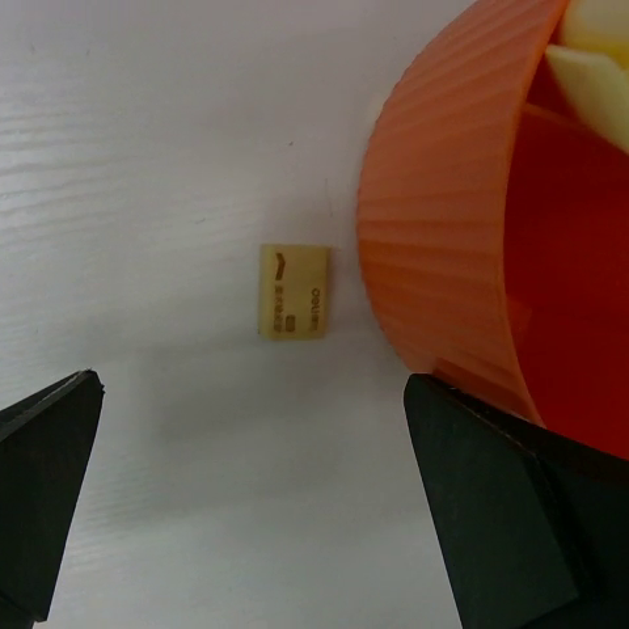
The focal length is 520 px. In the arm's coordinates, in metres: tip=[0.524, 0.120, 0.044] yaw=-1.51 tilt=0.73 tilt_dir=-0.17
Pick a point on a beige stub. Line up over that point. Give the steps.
Beige stub: pixel (294, 269)
Going straight down, the gripper lands at: (231, 356)
Error right in the image ≈ 0.022 m
Error up in the image ≈ 0.031 m
Image right, in the arm's axes = (cos(yaw), sin(yaw)) = (cos(-1.51), sin(-1.51)) = (0.061, -0.998)
Image up, in the arm's axes = (-sin(yaw), cos(yaw)) = (0.998, 0.061)
Move = error right × image right + error up × image up = 0.022 × (0.061, -0.998) + 0.031 × (0.998, 0.061) = (0.032, -0.020) m
Target = tip + move = (0.524, 0.120) + (0.032, -0.020) = (0.556, 0.100) m
Length of the move = √(0.032² + (-0.020)²) = 0.038 m
Lined up before the move (within 0.02 m)? 0.038 ≥ 0.02, so no
